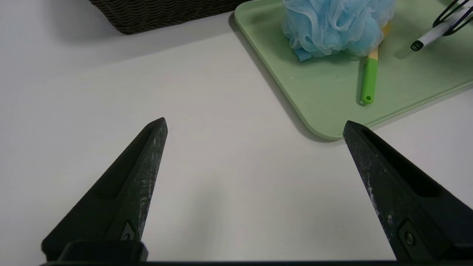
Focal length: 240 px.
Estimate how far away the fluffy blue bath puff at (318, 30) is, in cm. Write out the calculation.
Actual span ≈ 12.2 cm
Endpoints: (282, 30), (380, 30)
Span in pixels = 380 - 282 = 98 px
Distance from the camera = focal length × actual span / span in pixels = 240 × 12.2 / 98 = 29.9 cm
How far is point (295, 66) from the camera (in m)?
0.328
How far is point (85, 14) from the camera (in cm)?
37.0
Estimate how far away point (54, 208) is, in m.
0.225
